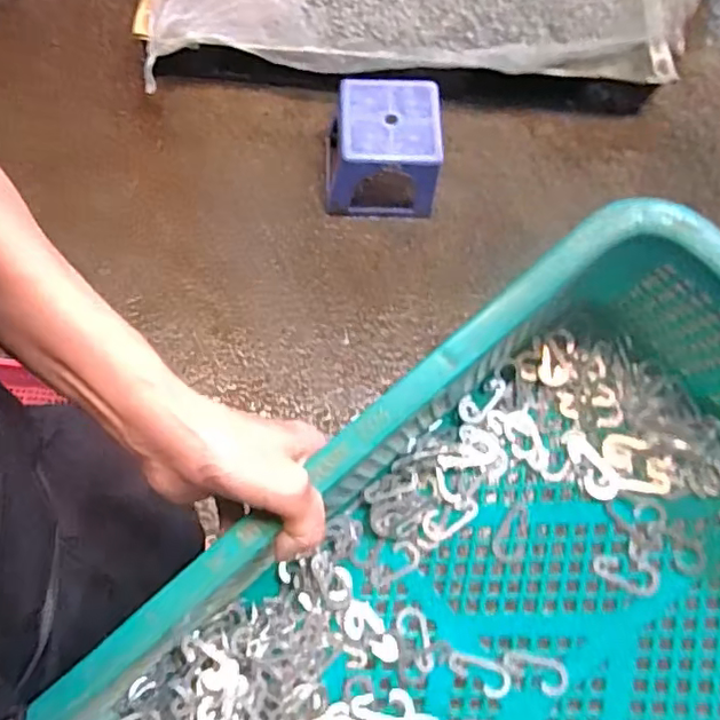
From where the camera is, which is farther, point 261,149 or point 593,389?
point 261,149

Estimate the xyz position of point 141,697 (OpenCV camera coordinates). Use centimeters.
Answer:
(-14.4, 21.8, 42.5)

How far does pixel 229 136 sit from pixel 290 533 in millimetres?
1403

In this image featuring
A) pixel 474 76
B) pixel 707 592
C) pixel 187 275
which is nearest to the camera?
pixel 707 592

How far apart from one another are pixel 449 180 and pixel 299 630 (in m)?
1.38

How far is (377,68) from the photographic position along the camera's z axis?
1552mm

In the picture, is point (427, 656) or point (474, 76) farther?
point (474, 76)

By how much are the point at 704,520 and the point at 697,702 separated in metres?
0.10

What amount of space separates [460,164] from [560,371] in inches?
52.66

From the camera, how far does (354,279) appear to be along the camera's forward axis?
1.48 metres

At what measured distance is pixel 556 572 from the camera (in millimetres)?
433

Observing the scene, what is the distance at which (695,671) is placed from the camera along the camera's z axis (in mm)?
422

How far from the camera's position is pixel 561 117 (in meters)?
1.75

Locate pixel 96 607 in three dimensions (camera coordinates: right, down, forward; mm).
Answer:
(-158, 146, 381)

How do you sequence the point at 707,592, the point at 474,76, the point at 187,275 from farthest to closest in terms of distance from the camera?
the point at 474,76, the point at 187,275, the point at 707,592

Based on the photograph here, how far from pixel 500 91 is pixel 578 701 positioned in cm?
157.8

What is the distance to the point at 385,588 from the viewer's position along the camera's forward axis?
0.44 metres

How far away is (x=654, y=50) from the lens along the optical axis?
62.87 inches

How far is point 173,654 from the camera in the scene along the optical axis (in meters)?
0.43

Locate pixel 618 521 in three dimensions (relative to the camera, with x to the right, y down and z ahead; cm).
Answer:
(15.4, 9.6, 43.2)

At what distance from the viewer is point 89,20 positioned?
1587 millimetres

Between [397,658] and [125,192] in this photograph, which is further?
[125,192]

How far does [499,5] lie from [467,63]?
0.25 meters
